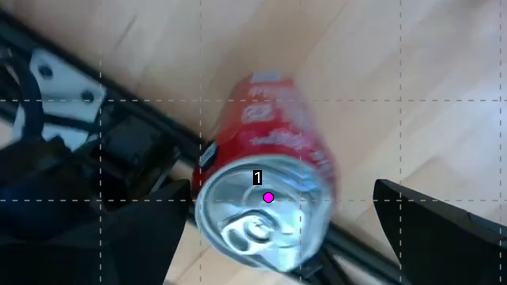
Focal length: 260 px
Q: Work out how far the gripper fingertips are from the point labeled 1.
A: 2.0 cm
